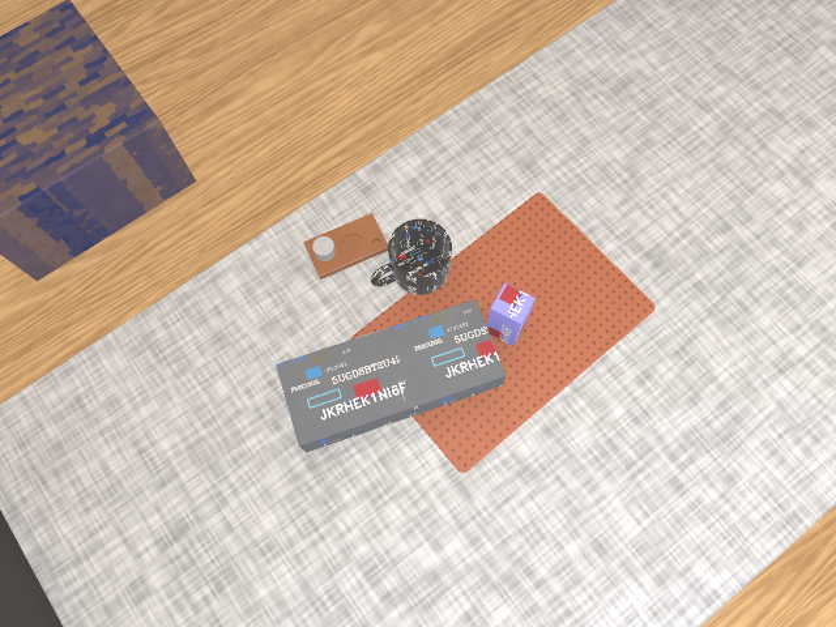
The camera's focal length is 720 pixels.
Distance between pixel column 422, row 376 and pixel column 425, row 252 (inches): 7
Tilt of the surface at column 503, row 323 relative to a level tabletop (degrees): 89
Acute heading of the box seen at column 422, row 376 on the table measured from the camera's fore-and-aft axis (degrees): 74
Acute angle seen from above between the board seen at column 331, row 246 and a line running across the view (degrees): 25
